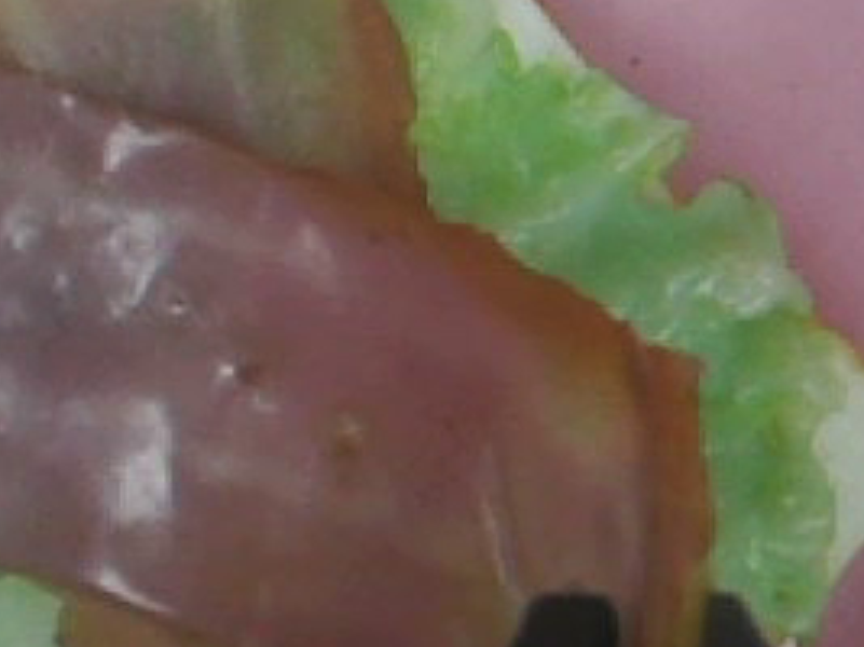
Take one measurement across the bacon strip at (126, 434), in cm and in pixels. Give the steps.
Physical size: about 4.1 cm
Edge pixels: (70, 589), (230, 151)
Apparent size = sqrt((230 - 70)^2 + (589 - 151)^2) = 466 px
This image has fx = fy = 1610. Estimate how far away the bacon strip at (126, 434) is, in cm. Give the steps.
Depth = focal length * physical size / apparent size = 1610 * 4.1 / 466 = 14.2 cm
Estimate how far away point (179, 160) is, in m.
0.144
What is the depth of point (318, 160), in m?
0.152
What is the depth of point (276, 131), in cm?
15.0
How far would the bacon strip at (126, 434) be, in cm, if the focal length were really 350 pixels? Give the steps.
Depth = focal length * physical size / apparent size = 350 * 4.1 / 466 = 3.1 cm
